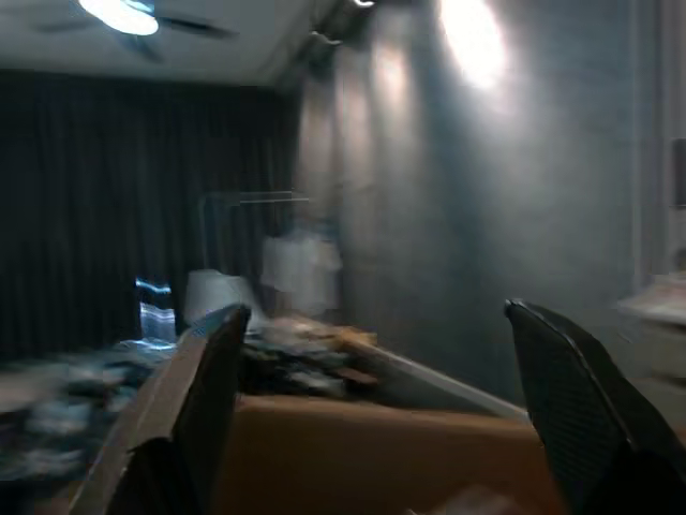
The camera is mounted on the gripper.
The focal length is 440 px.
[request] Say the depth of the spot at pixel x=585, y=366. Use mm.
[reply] 78 millimetres
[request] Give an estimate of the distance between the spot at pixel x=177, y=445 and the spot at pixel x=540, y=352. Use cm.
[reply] 7.1 centimetres
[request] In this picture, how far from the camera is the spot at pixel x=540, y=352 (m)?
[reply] 0.091 metres
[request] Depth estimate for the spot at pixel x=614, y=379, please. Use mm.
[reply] 76 millimetres
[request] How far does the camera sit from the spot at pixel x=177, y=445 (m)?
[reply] 0.065 metres
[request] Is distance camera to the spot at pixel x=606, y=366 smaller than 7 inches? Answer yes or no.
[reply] yes
